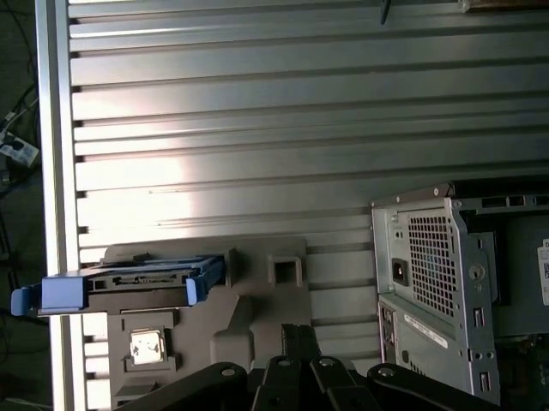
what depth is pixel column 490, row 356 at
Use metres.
0.201 metres or so.
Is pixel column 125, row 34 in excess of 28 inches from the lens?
no
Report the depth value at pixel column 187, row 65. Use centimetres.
It's about 38.3 centimetres away.
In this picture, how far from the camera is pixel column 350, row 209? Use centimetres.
Roughly 37.9 centimetres.
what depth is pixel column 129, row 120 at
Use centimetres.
It's about 38.1 centimetres away.
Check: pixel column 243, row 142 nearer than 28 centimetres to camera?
no
